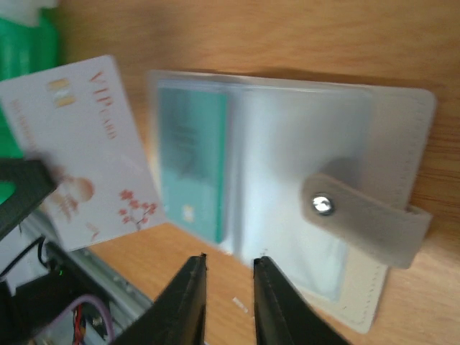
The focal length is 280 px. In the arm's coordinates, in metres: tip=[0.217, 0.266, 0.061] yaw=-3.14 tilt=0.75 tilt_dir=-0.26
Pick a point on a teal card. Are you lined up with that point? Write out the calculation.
Teal card: pixel (192, 115)
Spot straight below the gripper: (299, 223)
Gap right in the picture ≈ -0.064 m
Gap up in the picture ≈ 0.046 m
Picture right, in the arm's axes = (cos(yaw), sin(yaw)) = (cos(-3.14), sin(-3.14)) = (-1.000, -0.002)
Picture up, in the arm's axes = (-sin(yaw), cos(yaw)) = (0.002, -1.000)
Move = gap right · picture right + gap up · picture up = -0.064 · (-1.000, -0.002) + 0.046 · (0.002, -1.000) = (0.064, -0.046) m
Goal = tip + move = (0.217, 0.266) + (0.064, -0.046) = (0.281, 0.220) m
Length of the move = √(0.064² + (-0.046)²) = 0.079 m
Lined up (within 0.02 m)? 0.079 ≥ 0.02, so no
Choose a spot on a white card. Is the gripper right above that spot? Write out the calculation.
White card: pixel (69, 115)
Spot straight below the gripper: (299, 223)
Gap right in the picture ≈ -0.084 m
Gap up in the picture ≈ 0.048 m
Picture right, in the arm's axes = (cos(yaw), sin(yaw)) = (cos(-3.14), sin(-3.14)) = (-1.000, -0.002)
Picture up, in the arm's axes = (-sin(yaw), cos(yaw)) = (0.002, -1.000)
Move = gap right · picture right + gap up · picture up = -0.084 · (-1.000, -0.002) + 0.048 · (0.002, -1.000) = (0.084, -0.048) m
Goal = tip + move = (0.217, 0.266) + (0.084, -0.048) = (0.301, 0.218) m
Length of the move = √(0.084² + (-0.048)²) = 0.097 m
Lined up (within 0.02 m)? 0.097 ≥ 0.02, so no
